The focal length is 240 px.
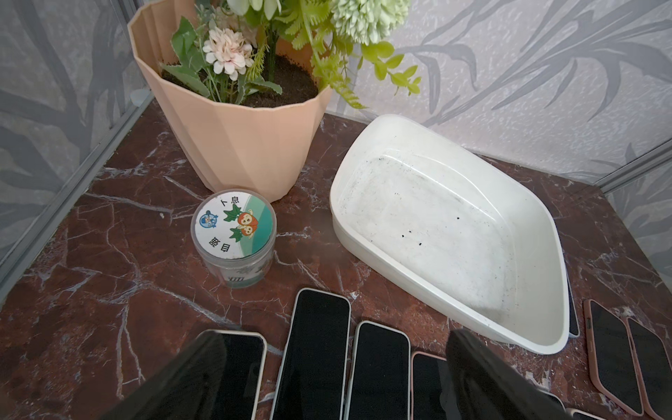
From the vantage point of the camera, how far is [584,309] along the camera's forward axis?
42.7 cm

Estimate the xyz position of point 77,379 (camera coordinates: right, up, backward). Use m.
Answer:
(-0.241, -0.150, -0.221)

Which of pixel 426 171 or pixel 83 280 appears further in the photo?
pixel 426 171

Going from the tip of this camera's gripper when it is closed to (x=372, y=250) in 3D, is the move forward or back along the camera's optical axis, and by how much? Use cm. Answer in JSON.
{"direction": "forward", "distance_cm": 18.9}

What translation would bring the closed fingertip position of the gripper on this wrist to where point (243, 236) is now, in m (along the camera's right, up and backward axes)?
(-0.094, 0.024, -0.146)

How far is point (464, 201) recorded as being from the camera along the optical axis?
1.566 feet

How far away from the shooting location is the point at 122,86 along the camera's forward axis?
0.43m

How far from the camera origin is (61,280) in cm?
25.4

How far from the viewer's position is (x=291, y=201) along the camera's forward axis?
381mm

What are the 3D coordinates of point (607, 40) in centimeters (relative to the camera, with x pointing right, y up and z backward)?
(50.1, 29.0, -43.1)

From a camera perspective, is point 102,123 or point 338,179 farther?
point 102,123

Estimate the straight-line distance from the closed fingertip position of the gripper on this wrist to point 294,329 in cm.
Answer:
21.4

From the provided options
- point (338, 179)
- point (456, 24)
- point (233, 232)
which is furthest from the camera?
point (456, 24)

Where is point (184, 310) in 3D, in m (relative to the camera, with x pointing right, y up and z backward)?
(-0.172, -0.109, -0.270)

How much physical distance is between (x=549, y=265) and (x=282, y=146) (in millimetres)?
431

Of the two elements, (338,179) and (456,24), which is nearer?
(338,179)

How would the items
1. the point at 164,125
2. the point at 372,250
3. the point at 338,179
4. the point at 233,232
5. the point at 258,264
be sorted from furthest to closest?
the point at 164,125, the point at 338,179, the point at 372,250, the point at 258,264, the point at 233,232

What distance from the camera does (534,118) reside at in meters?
0.56

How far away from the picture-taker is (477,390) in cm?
7.6

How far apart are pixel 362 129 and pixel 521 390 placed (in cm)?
50.4

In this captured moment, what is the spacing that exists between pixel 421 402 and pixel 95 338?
360mm

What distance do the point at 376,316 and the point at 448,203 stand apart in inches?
10.48

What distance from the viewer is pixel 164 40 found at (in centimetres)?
25.5

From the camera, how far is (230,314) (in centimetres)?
28.1

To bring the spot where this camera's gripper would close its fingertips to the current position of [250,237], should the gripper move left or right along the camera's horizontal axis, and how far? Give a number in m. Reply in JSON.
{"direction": "left", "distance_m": 0.087}

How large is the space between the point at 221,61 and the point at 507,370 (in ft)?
0.86

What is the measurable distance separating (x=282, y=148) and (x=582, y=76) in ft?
2.08
